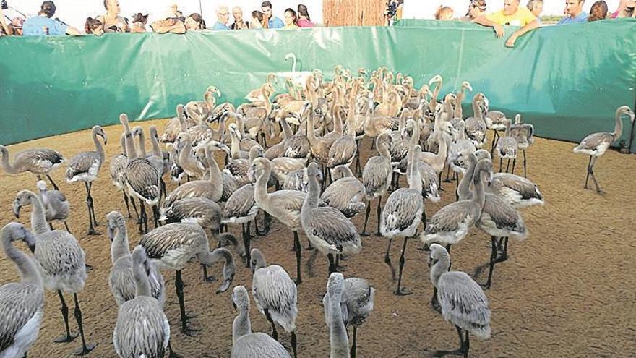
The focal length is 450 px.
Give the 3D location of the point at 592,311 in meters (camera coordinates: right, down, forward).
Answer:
(2.38, 1.15, 3.92)

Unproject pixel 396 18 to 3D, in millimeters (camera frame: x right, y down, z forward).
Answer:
(2237, -4578, 12922)

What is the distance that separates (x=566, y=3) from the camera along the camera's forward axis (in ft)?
32.2

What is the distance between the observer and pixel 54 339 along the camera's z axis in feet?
12.1

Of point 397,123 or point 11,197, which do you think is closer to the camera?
point 11,197

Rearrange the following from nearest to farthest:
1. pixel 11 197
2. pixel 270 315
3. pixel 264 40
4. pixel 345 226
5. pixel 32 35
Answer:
pixel 270 315, pixel 345 226, pixel 11 197, pixel 32 35, pixel 264 40

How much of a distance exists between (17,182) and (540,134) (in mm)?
9674

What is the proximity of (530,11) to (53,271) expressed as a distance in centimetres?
1043

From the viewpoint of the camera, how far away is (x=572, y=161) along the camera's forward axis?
7895 millimetres

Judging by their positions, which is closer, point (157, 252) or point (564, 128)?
point (157, 252)

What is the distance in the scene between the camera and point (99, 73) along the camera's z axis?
10.2m

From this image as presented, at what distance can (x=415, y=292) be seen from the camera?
4.25m

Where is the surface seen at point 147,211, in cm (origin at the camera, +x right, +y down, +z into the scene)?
(-229, 44, 610)

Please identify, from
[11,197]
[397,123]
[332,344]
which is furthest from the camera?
[397,123]

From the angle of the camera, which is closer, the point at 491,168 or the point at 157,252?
the point at 157,252

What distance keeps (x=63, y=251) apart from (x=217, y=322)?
1.35 metres

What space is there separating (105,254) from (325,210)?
2.58 m

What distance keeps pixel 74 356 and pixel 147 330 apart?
47.6 inches

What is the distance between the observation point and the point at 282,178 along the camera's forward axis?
554 cm

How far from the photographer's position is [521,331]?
3697 millimetres

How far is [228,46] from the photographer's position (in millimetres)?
11031

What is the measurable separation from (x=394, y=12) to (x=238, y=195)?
9765mm

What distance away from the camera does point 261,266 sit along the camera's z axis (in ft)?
12.4
